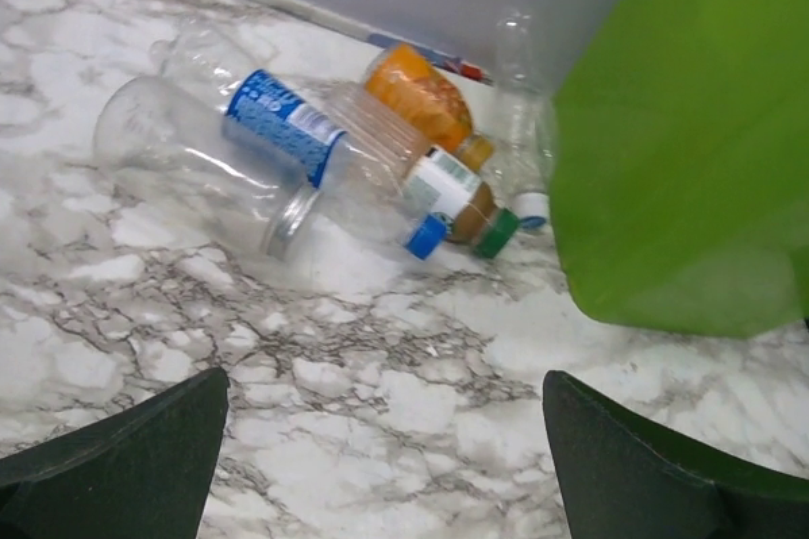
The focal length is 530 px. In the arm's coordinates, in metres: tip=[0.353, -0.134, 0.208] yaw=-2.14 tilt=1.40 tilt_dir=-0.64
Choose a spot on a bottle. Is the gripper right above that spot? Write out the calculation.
Bottle: pixel (401, 79)
Going straight down, the gripper lands at: (278, 500)
Error right in the image ≈ 0.048 m
Error up in the image ≈ 0.304 m
Image right, in the arm's axes = (cos(yaw), sin(yaw)) = (cos(-2.14), sin(-2.14)) = (-0.539, -0.842)
Image up, in the arm's axes = (-sin(yaw), cos(yaw)) = (0.842, -0.539)
Move = error right × image right + error up × image up = 0.048 × (-0.539, -0.842) + 0.304 × (0.842, -0.539) = (0.230, -0.204) m
New position = tip + move = (0.353, -0.134) + (0.230, -0.204) = (0.583, -0.338) m
Length of the move = √(0.230² + (-0.204)²) = 0.307 m
Lined up (within 0.02 m)? 0.307 ≥ 0.02, so no
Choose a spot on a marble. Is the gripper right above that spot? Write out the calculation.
Marble: pixel (384, 499)
Going straight down, the gripper lands at: (278, 500)
Error right in the image ≈ 0.065 m
Error up in the image ≈ 0.005 m
Image right, in the arm's axes = (cos(yaw), sin(yaw)) = (cos(-2.14), sin(-2.14)) = (-0.539, -0.842)
Image up, in the arm's axes = (-sin(yaw), cos(yaw)) = (0.842, -0.539)
Move = error right × image right + error up × image up = 0.065 × (-0.539, -0.842) + 0.005 × (0.842, -0.539) = (-0.031, -0.057) m
New position = tip + move = (0.353, -0.134) + (-0.031, -0.057) = (0.322, -0.191) m
Length of the move = √((-0.031)² + (-0.057)²) = 0.065 m
Lined up (within 0.02 m)? 0.065 ≥ 0.02, so no
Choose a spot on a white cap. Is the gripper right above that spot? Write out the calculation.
White cap: pixel (528, 204)
Going straight down, the gripper lands at: (278, 500)
Error right in the image ≈ 0.174 m
Error up in the image ≈ 0.243 m
Image right, in the arm's axes = (cos(yaw), sin(yaw)) = (cos(-2.14), sin(-2.14)) = (-0.539, -0.842)
Image up, in the arm's axes = (-sin(yaw), cos(yaw)) = (0.842, -0.539)
Move = error right × image right + error up × image up = 0.174 × (-0.539, -0.842) + 0.243 × (0.842, -0.539) = (0.111, -0.277) m
New position = tip + move = (0.353, -0.134) + (0.111, -0.277) = (0.464, -0.411) m
Length of the move = √(0.111² + (-0.277)²) = 0.298 m
Lined up (within 0.02 m)? 0.298 ≥ 0.02, so no
